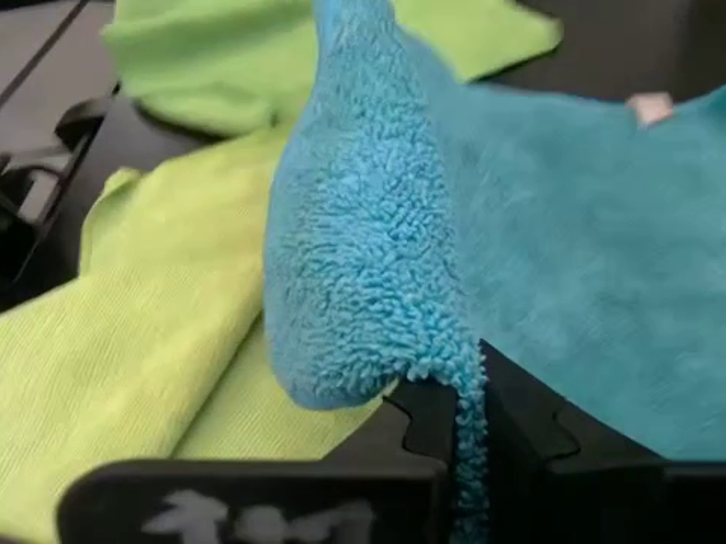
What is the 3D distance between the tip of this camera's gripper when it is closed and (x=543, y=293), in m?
0.113

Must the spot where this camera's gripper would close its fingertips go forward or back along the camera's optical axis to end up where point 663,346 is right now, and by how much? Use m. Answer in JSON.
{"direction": "forward", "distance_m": 0.075}

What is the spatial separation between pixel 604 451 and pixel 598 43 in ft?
1.139

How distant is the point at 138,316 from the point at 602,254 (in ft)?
0.690

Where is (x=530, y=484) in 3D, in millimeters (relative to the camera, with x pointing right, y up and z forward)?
(21, -27, 60)

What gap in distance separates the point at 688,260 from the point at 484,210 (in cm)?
9.3

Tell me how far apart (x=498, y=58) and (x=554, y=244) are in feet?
0.556

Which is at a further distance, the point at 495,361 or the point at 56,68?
the point at 56,68

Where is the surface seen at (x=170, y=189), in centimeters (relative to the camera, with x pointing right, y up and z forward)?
(-10.8, 4.7, 28.7)

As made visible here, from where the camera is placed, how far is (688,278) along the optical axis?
0.643 ft

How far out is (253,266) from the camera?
233 mm

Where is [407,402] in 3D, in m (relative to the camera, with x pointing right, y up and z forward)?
(0.007, -0.020, 0.073)

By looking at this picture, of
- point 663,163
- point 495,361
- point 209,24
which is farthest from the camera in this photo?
point 209,24

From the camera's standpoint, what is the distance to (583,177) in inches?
9.55

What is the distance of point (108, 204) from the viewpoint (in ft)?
0.951

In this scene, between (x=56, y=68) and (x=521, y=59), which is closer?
(x=521, y=59)

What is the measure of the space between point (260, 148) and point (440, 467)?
0.905 ft

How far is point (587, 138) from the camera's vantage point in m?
0.258

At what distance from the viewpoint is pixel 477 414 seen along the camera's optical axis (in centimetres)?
8.1

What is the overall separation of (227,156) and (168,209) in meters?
0.047

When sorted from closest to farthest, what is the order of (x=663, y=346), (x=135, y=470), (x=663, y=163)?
1. (x=135, y=470)
2. (x=663, y=346)
3. (x=663, y=163)

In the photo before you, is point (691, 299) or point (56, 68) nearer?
point (691, 299)

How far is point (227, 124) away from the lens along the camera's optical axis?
31.8cm

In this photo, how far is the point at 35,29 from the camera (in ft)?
1.726

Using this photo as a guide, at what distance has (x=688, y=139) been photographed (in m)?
0.244

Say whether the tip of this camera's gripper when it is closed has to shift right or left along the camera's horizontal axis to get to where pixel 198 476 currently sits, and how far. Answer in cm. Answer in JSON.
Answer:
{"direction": "left", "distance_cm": 3.2}

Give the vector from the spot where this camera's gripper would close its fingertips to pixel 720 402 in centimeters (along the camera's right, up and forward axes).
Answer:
(10.9, -2.9, 5.7)
